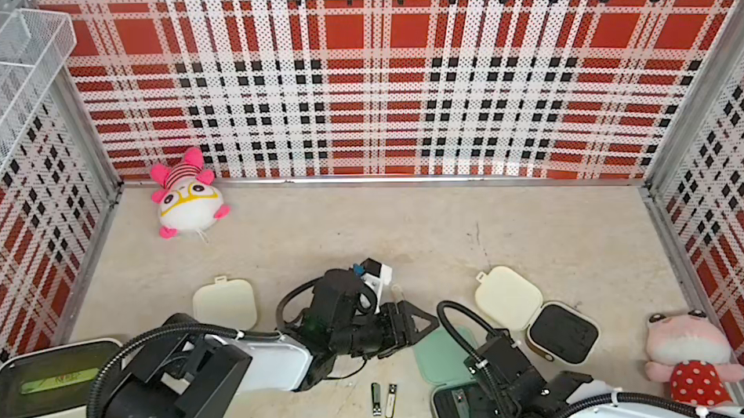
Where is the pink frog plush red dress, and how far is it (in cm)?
(689, 353), 91.9 cm
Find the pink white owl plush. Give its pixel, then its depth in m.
(188, 198), 1.104 m
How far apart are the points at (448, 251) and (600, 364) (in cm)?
33.6
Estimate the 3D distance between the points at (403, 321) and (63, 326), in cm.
66.3
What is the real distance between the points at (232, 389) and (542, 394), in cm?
35.7
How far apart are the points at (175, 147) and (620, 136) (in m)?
0.935
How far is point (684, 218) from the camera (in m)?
1.182
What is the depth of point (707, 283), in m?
1.114
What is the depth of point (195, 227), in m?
1.109
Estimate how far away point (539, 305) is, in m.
1.022
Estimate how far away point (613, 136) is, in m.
1.200
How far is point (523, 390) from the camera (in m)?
0.702
